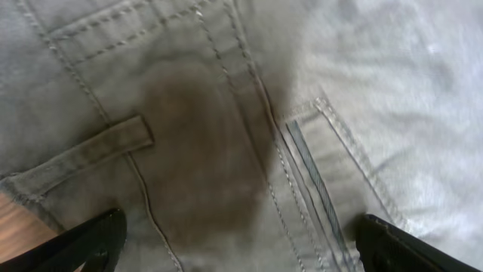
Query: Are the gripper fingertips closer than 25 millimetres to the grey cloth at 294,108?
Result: no
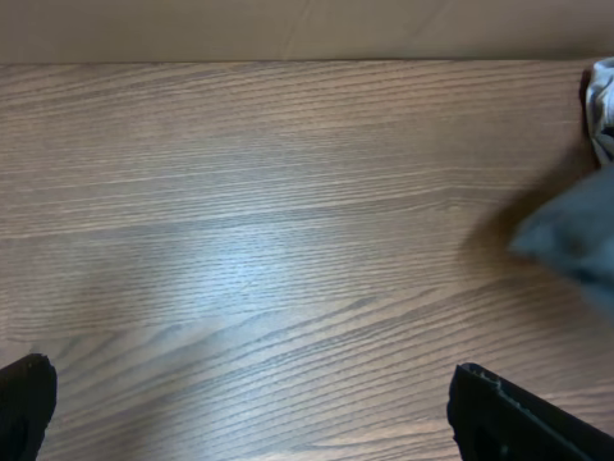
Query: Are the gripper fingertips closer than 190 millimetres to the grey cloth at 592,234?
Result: no
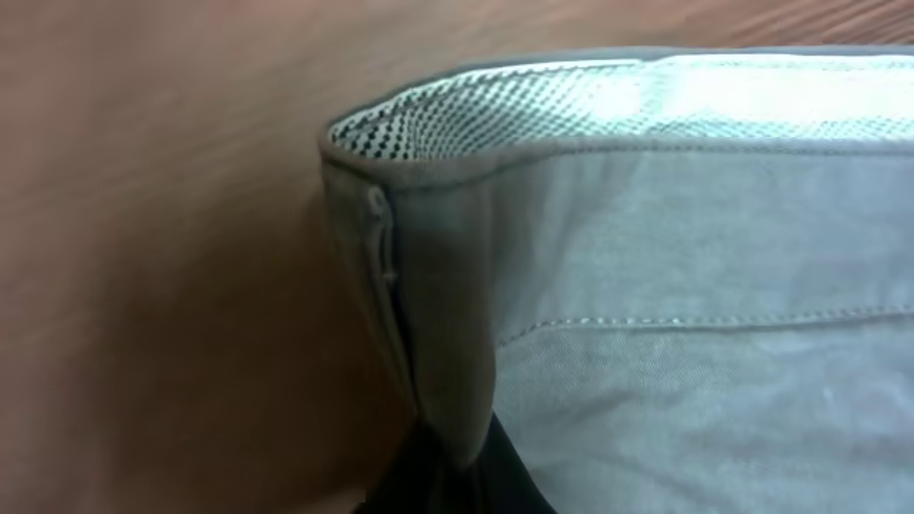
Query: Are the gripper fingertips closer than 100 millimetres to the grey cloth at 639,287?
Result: yes
